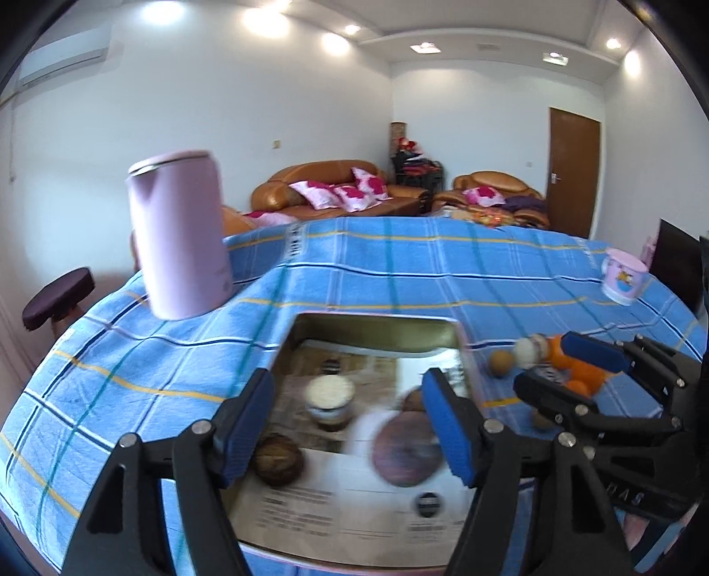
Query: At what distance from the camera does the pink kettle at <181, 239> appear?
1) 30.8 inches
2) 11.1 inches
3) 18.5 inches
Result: 2
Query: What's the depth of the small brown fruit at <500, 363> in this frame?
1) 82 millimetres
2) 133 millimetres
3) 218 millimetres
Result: 3
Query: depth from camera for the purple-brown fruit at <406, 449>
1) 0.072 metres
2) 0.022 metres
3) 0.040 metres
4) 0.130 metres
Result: 4
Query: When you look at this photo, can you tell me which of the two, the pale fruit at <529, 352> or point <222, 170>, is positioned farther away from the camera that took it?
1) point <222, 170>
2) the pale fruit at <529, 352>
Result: 1
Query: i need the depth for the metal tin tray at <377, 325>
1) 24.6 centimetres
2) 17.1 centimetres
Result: 1
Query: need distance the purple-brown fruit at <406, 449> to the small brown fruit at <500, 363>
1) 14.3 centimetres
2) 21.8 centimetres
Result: 1
